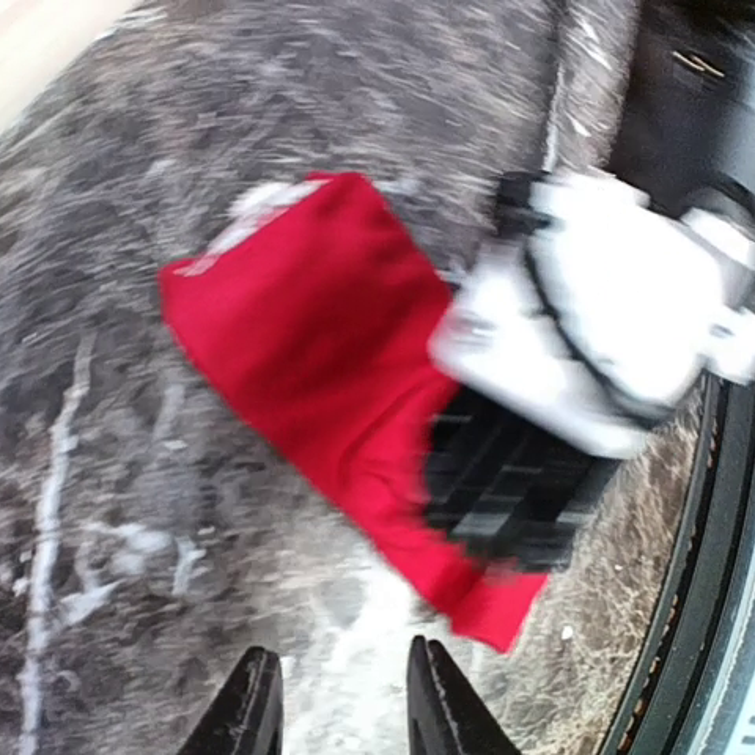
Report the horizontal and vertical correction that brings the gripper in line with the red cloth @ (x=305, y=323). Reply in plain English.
You'd go 0.4 inches left and 1.1 inches up.

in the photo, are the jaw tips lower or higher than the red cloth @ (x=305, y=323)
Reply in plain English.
In the photo, the jaw tips appear lower than the red cloth @ (x=305, y=323).

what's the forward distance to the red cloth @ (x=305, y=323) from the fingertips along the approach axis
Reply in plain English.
4.3 inches.

